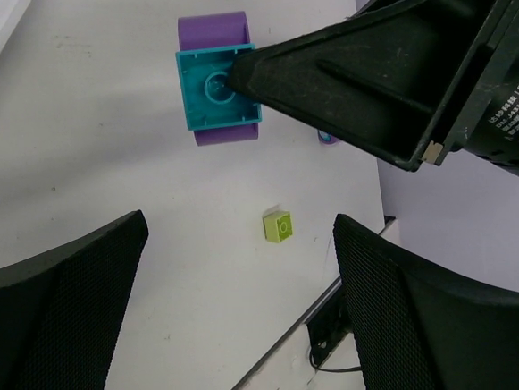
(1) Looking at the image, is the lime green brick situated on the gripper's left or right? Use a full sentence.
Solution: To line up with the lime green brick, the gripper must shift right.
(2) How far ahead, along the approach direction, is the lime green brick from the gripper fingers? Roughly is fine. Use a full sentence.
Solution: In the gripper's forward direction, the gap from the tips to the lime green brick measures 151 millimetres.
